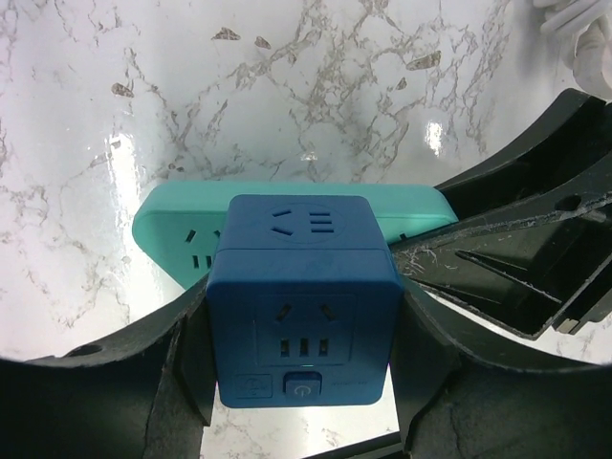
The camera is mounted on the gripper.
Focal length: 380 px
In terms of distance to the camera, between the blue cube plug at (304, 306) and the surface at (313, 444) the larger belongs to the surface at (313, 444).
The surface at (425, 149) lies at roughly 0.258 meters from the camera.
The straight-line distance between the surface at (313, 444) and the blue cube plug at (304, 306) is 0.242 meters.
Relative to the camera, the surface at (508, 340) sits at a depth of 0.080 meters.
